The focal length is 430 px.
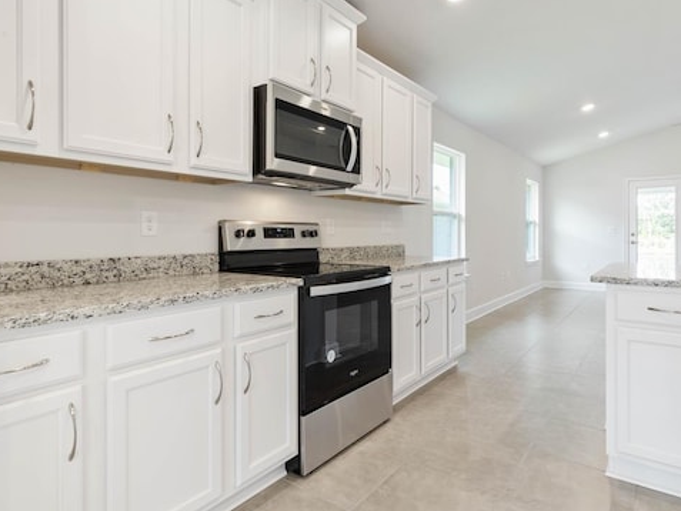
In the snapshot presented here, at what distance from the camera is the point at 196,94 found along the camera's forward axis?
1830 millimetres

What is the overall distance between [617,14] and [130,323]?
3865 mm

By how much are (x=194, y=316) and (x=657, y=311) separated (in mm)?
1892

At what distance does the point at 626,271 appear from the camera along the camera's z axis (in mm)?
2103

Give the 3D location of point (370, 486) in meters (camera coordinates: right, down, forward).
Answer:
(0.14, 1.03, 1.95)

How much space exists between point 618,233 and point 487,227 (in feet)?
11.1

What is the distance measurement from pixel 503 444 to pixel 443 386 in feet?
2.86

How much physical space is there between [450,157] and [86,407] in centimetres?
469

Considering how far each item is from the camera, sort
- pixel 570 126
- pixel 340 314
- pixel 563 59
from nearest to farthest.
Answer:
pixel 340 314 → pixel 563 59 → pixel 570 126

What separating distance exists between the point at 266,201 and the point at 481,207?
401cm

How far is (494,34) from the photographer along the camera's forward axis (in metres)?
3.24

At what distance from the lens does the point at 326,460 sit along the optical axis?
2111 millimetres

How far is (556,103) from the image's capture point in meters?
5.00

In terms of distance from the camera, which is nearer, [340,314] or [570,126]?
[340,314]

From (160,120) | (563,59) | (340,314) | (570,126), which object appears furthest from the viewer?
(570,126)

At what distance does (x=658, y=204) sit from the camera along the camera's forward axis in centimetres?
738

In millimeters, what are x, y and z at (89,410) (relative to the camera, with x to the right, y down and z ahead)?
(-729, 448, 1274)

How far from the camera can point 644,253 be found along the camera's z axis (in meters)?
7.51

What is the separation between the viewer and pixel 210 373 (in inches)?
62.8

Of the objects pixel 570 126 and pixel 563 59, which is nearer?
pixel 563 59

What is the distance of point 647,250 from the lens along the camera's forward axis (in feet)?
24.6

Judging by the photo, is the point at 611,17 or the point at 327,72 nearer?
the point at 327,72

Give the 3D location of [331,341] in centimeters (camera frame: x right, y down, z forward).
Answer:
(-4, 42, 212)
